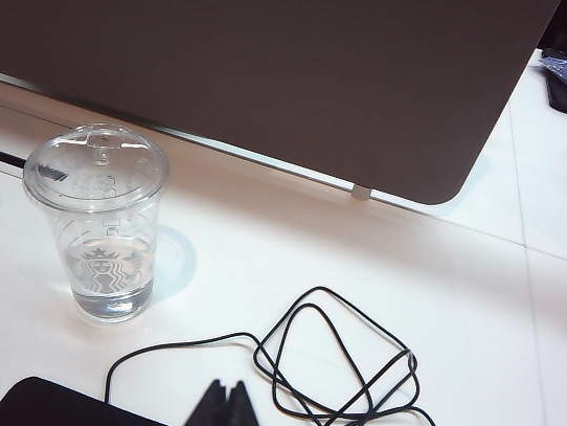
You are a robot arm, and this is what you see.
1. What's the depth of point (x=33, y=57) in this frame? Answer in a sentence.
Looking through the camera, point (x=33, y=57) is about 59.2 centimetres away.
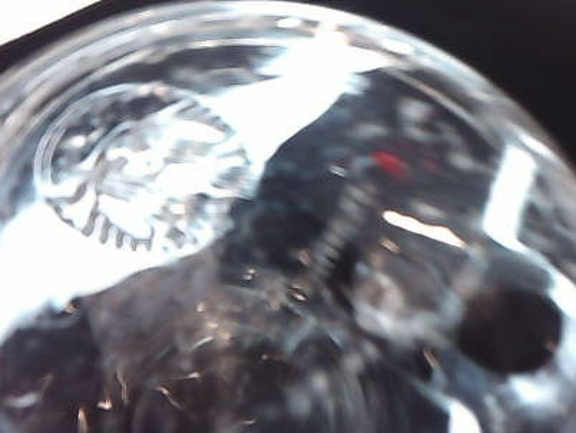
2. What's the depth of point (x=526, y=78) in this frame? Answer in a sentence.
Looking through the camera, point (x=526, y=78) is about 25.9 centimetres away.
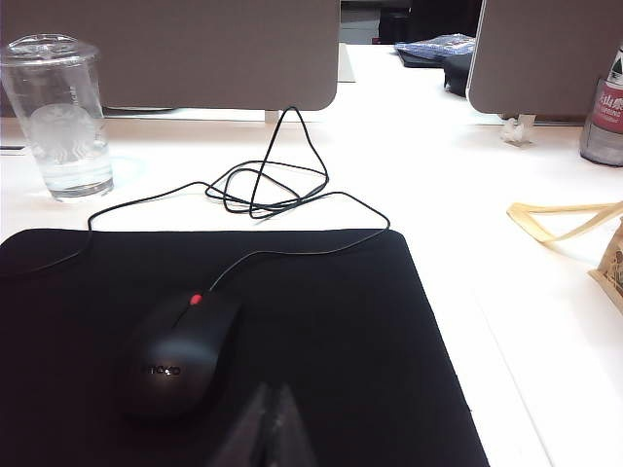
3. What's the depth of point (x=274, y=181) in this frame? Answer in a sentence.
Looking through the camera, point (x=274, y=181) is about 51.7 centimetres away.
